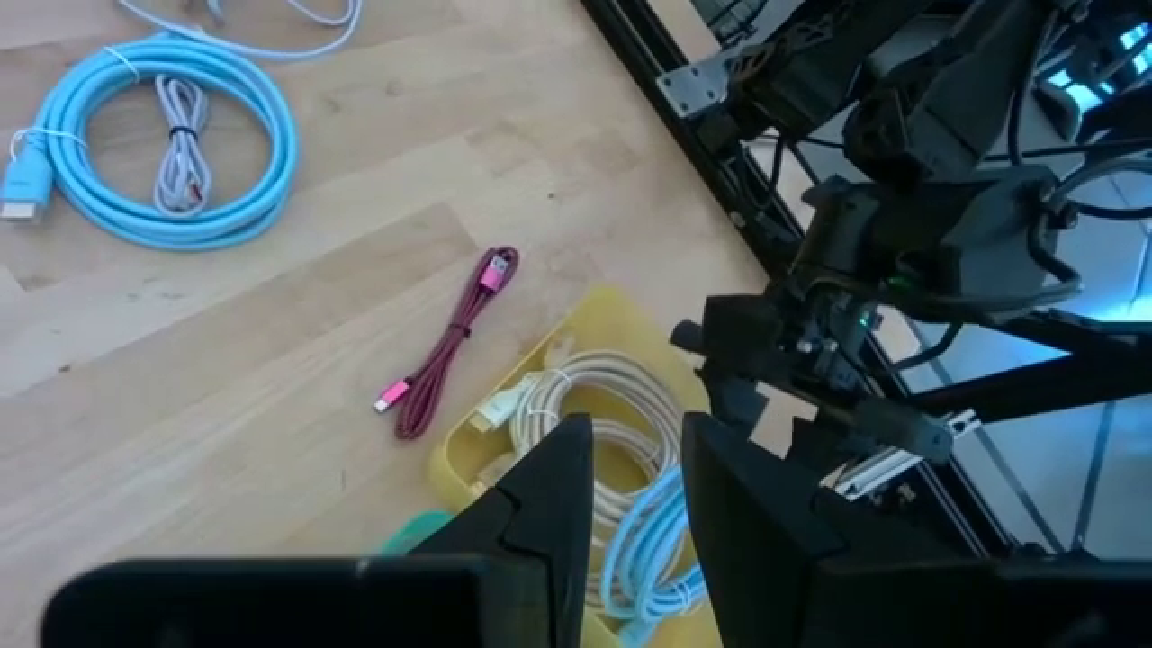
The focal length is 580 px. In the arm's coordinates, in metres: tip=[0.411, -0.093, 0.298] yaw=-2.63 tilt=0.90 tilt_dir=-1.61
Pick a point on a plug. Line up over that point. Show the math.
Plug: pixel (26, 191)
Spot straight below the gripper: (317, 520)
Offset right in the picture ≈ -0.174 m
Offset up in the picture ≈ 0.160 m
Picture right, in the arm's axes = (cos(yaw), sin(yaw)) = (cos(-2.63), sin(-2.63)) = (-0.872, -0.490)
Picture up, in the arm's axes = (-sin(yaw), cos(yaw)) = (0.490, -0.872)
Move = offset right × picture right + offset up × picture up = -0.174 × (-0.872, -0.490) + 0.160 × (0.490, -0.872) = (0.230, -0.054) m
Goal = tip + move = (0.411, -0.093) + (0.230, -0.054) = (0.641, -0.147) m
Distance to move = √(0.230² + (-0.054)²) = 0.236 m
Lined up before the move (within 0.02 m)? 0.236 ≥ 0.02, so no
